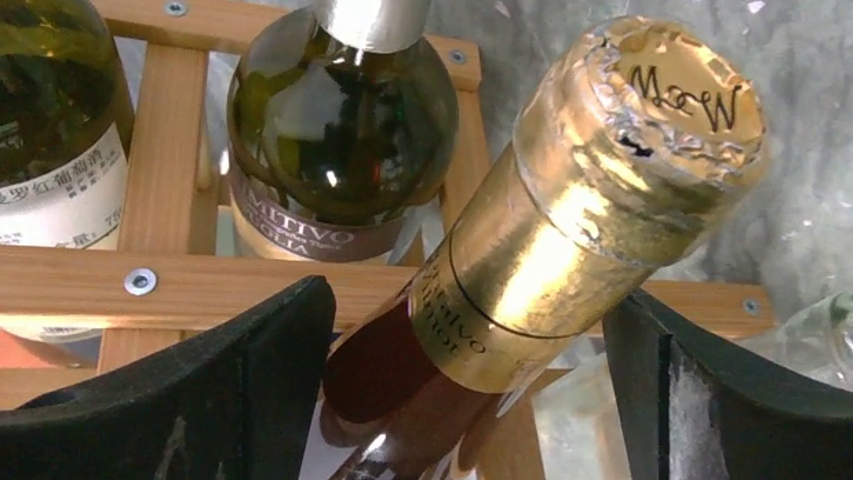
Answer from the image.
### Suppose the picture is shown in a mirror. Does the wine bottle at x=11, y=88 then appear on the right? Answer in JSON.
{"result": "yes"}

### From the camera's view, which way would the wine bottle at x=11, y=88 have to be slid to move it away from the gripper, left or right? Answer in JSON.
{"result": "left"}

